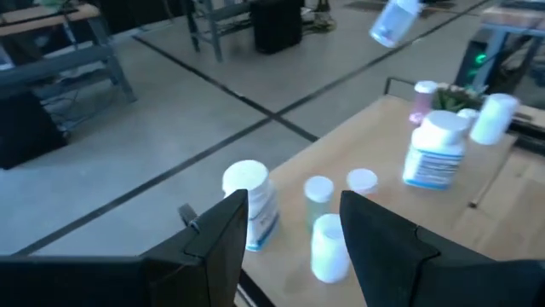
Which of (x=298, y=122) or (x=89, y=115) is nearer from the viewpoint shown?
(x=298, y=122)

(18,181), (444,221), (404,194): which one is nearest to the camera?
(444,221)

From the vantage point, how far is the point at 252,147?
202.4 centimetres

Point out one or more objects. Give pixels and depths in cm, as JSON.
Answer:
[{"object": "small white bottle", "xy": [329, 247], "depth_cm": 21.4}]

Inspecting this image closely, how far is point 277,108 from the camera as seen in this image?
238.9cm

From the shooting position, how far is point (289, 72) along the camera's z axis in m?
2.912

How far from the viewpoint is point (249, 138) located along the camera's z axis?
2.108m

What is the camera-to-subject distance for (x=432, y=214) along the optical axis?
0.288 meters

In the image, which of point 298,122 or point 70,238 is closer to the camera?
point 70,238

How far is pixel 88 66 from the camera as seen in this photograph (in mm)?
2673

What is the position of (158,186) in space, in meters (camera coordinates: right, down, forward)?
(-0.758, 0.199, 1.804)

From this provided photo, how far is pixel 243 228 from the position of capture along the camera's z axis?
9.3cm

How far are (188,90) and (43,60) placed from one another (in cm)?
116.6

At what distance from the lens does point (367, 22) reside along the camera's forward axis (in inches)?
157.30

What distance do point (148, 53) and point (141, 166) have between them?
95.22 inches

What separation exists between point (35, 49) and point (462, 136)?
303.3 cm

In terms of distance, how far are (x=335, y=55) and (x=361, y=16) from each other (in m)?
1.514

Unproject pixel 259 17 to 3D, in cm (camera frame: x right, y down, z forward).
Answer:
(-16.6, -153.4, 304.4)
